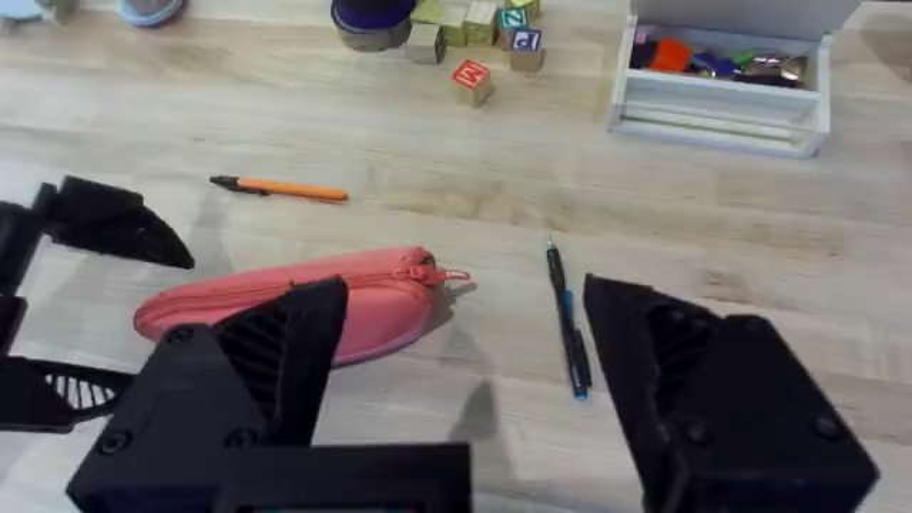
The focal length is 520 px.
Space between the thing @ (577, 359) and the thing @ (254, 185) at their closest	8 in
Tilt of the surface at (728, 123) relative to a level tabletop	1 degree
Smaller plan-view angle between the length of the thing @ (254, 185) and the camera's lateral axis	9 degrees
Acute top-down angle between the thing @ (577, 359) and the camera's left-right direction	84 degrees
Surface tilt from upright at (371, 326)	21 degrees
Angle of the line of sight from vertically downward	24 degrees
